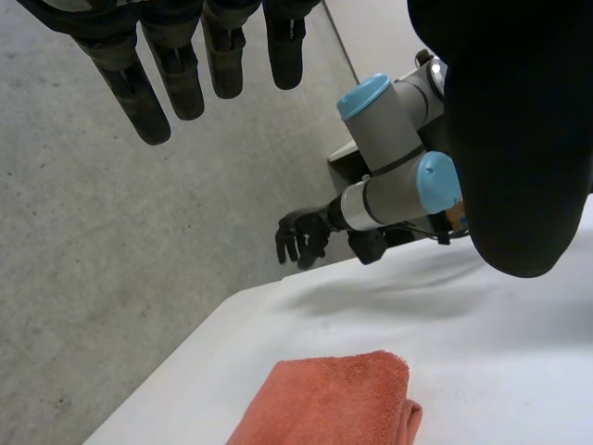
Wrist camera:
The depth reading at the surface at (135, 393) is 67 cm.
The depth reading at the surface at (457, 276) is 52 cm.
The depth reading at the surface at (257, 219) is 116 cm.
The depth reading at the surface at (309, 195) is 150 cm.
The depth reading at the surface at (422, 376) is 37 cm.
